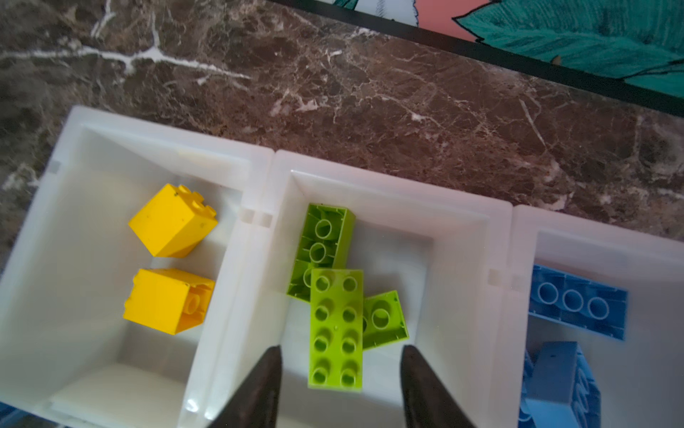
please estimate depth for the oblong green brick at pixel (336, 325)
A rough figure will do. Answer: 14 cm.
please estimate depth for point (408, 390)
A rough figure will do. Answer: 8 cm.
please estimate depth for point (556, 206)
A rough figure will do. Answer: 19 cm.
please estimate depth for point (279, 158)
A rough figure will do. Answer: 12 cm.
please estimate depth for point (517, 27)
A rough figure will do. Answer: 22 cm.
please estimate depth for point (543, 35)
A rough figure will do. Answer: 22 cm.
